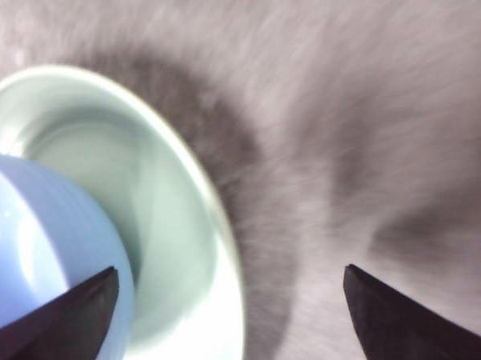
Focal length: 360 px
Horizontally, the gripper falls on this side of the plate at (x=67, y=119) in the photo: right
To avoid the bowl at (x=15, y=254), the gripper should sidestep right.
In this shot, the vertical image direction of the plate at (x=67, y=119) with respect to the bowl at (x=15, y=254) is up.
